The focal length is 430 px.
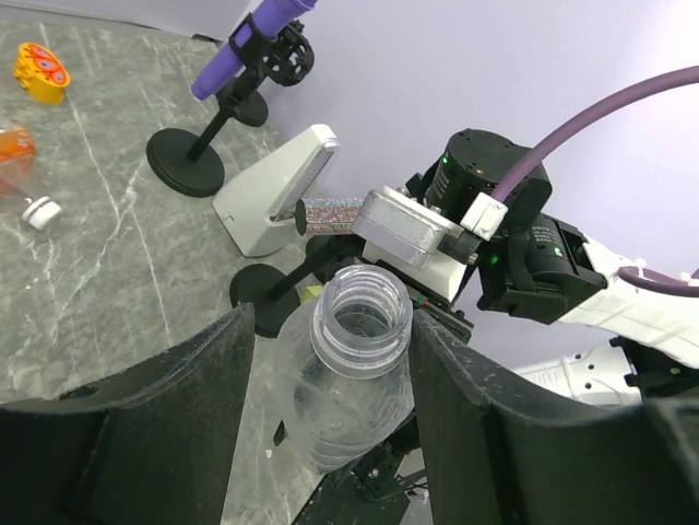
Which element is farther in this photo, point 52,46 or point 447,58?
point 447,58

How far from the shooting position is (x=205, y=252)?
1.880 feet

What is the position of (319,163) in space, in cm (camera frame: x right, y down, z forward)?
(-3.7, -13.0, 54.8)

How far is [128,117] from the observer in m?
0.59

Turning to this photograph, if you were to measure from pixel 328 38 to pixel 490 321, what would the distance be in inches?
23.89

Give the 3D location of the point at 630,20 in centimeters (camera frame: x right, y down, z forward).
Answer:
(37.6, -32.6, 56.3)

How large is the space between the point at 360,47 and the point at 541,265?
23.16 inches

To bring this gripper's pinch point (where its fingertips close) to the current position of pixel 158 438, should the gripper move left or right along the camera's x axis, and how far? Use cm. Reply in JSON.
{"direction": "left", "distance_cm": 2.6}

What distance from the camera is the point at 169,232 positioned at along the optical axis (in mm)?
548

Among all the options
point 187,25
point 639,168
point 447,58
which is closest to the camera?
point 639,168

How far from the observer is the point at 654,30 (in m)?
0.56

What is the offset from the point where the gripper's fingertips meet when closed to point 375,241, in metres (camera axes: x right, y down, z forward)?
(0.019, -0.029, 0.059)

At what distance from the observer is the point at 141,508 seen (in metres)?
0.07

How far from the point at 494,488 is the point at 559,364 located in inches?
19.56

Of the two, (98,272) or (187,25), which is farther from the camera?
(187,25)

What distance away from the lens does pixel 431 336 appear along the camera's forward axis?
0.376 ft

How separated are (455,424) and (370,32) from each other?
30.53 inches

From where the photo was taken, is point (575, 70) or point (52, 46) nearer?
point (52, 46)

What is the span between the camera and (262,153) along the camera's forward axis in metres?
0.77

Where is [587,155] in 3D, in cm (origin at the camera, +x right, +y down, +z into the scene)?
(35.8, -16.4, 63.5)

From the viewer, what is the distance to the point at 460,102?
69.8 centimetres

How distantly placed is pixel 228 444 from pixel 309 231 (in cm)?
32.7

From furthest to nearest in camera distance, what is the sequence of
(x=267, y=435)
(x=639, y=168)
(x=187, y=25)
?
(x=187, y=25)
(x=639, y=168)
(x=267, y=435)

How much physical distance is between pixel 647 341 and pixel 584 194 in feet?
1.11

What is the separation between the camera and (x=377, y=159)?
2.621 ft

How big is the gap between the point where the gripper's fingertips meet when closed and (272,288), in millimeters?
442

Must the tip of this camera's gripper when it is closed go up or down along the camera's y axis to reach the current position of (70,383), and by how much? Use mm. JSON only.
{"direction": "down", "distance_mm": 92}
